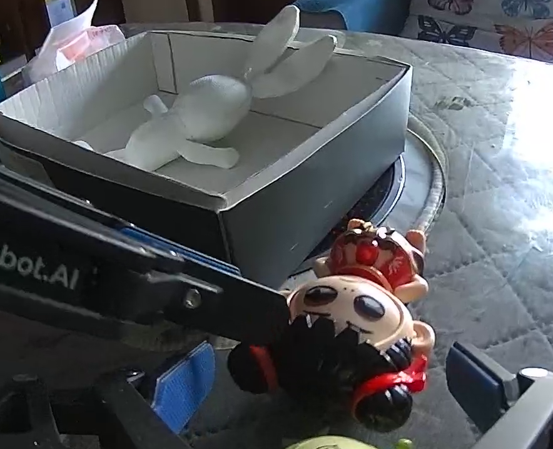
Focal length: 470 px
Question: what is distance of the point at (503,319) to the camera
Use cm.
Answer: 20.1 cm

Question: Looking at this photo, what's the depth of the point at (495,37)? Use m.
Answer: 1.280 m

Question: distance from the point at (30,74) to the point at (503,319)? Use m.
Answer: 0.556 m

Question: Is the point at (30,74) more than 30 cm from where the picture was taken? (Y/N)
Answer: Y

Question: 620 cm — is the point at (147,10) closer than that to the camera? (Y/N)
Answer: Y

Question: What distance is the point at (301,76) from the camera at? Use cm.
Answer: 32.6 cm

